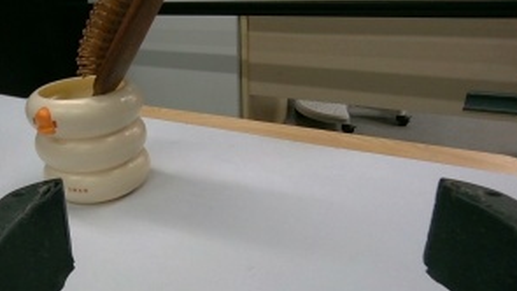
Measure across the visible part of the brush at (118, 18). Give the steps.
Actual span ≈ 4.3 cm
Opposite edges: (94, 6), (146, 32)
Span in pixels = sqrt((146 - 94)^2 + (32 - 6)^2) = 58 px
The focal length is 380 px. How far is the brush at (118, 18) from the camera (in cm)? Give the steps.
Depth = focal length * actual span / span in pixels = 380 * 4.3 / 58 = 28.2 cm
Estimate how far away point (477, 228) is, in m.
0.079
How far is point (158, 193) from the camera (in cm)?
36.4
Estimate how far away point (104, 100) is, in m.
0.315
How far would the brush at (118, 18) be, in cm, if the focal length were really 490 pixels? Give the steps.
Depth = focal length * actual span / span in pixels = 490 * 4.3 / 58 = 36.3 cm
